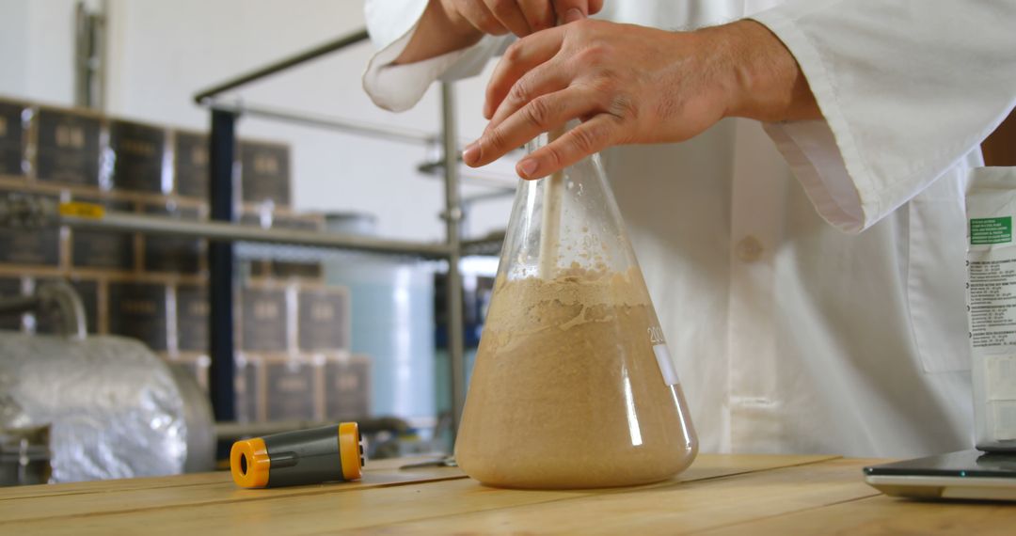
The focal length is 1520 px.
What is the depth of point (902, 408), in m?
1.298
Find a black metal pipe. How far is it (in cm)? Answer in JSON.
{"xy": [220, 268], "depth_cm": 256.7}
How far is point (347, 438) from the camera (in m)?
1.127
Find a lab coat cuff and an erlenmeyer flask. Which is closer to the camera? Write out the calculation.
Lab coat cuff: pixel (824, 140), depth ≈ 116.7 cm
Erlenmeyer flask: pixel (571, 354), depth ≈ 105.0 cm
Depths: 105.0 < 116.7
Answer: erlenmeyer flask
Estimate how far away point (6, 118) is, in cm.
269.5
